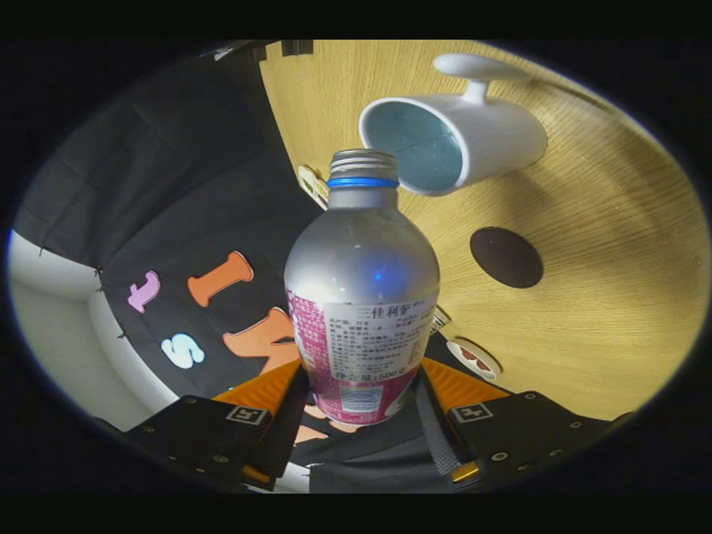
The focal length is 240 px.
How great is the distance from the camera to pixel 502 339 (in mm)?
288

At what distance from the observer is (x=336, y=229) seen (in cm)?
8.4

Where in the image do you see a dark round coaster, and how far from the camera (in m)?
(507, 257), 0.190 m

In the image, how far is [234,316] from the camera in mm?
587

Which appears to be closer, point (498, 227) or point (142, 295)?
point (498, 227)

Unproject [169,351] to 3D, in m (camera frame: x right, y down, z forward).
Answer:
(-0.576, 0.291, 0.542)

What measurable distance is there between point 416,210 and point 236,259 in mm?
506

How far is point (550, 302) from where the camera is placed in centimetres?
16.9

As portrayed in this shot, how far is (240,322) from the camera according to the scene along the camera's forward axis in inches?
23.17

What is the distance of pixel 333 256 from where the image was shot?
8.0cm

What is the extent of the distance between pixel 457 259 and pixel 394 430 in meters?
0.716

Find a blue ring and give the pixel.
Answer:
(362,182)

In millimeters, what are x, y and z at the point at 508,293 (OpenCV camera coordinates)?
(163, 30, 222)

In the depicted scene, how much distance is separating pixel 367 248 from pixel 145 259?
31.09 inches

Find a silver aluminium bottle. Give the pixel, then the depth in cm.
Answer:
(361, 282), 7.7 cm

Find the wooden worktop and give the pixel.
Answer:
[613, 297]

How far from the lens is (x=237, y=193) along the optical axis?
1.932ft

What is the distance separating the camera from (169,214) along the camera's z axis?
54.2cm

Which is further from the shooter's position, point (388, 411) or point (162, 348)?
point (162, 348)

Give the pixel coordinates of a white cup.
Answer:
(465, 141)

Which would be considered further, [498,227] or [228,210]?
[228,210]

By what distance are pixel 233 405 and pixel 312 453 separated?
2.715 feet
